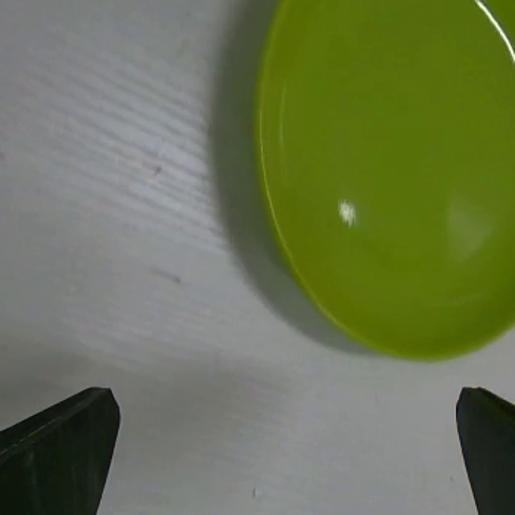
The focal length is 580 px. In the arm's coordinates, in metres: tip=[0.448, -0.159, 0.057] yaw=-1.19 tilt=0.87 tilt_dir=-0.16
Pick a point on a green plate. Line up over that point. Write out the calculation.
Green plate: at (425, 101)
Where the gripper would land: (224, 371)
Error right in the picture ≈ 0.072 m
Error up in the picture ≈ 0.085 m
Picture right, in the arm's axes = (cos(yaw), sin(yaw)) = (cos(-1.19), sin(-1.19)) = (0.372, -0.928)
Picture up, in the arm's axes = (-sin(yaw), cos(yaw)) = (0.928, 0.372)
Move = error right * picture right + error up * picture up = 0.072 * (0.372, -0.928) + 0.085 * (0.928, 0.372) = (0.106, -0.035) m
Target = tip + move = (0.448, -0.159) + (0.106, -0.035) = (0.554, -0.194) m
Length of the move = sqrt(0.106^2 + (-0.035)^2) = 0.112 m
Lined up already (within 0.02 m)? 0.112 >= 0.02, so no
